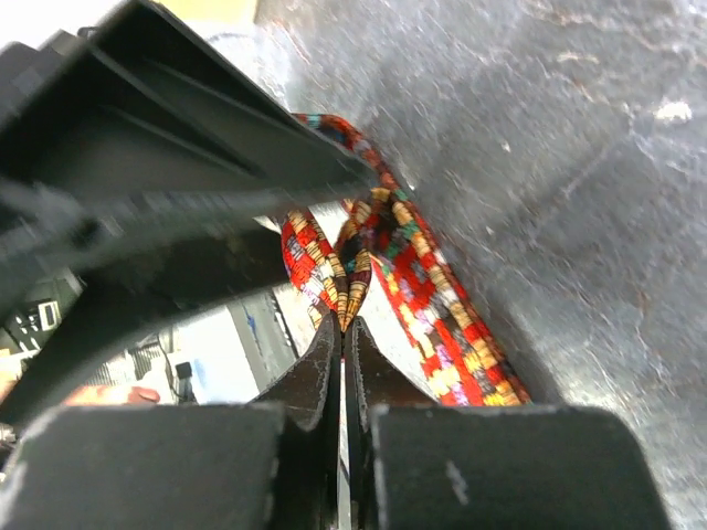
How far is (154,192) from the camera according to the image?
104mm

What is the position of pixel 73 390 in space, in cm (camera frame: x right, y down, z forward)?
(-9.0, 4.0, 13.9)

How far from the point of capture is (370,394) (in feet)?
0.266

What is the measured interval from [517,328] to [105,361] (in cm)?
13.6

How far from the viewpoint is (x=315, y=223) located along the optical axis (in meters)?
0.155

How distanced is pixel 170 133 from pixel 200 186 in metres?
0.017

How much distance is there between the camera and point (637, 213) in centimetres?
9.7

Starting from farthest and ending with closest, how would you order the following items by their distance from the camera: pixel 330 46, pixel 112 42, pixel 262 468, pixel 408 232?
1. pixel 330 46
2. pixel 408 232
3. pixel 112 42
4. pixel 262 468

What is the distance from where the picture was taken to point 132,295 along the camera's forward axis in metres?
0.154

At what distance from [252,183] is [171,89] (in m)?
0.036

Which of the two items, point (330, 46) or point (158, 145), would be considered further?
point (330, 46)

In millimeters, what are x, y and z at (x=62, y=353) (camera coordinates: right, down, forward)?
(-96, 29, 141)

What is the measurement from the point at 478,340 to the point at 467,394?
18mm

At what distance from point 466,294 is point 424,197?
1.50 inches

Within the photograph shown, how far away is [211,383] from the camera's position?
617 mm

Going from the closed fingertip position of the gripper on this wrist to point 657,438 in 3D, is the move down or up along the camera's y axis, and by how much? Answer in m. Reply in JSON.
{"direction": "down", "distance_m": 0.021}

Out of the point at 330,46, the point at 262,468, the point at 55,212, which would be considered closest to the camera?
the point at 262,468

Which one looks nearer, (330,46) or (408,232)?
(408,232)

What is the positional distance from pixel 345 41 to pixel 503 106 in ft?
0.286

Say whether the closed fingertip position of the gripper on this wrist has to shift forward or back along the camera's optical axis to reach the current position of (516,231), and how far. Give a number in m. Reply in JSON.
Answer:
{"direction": "back", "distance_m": 0.023}

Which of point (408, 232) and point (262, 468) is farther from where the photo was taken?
point (408, 232)

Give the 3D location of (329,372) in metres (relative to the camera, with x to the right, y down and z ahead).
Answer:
(-0.005, 0.023, 0.094)

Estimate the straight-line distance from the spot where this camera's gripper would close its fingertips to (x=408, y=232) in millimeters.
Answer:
41

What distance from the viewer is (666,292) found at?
0.314ft

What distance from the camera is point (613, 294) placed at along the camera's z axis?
106 mm

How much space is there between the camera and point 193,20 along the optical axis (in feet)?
0.763

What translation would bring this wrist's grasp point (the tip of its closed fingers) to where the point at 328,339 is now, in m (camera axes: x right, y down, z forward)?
(-0.004, -0.001, -0.032)
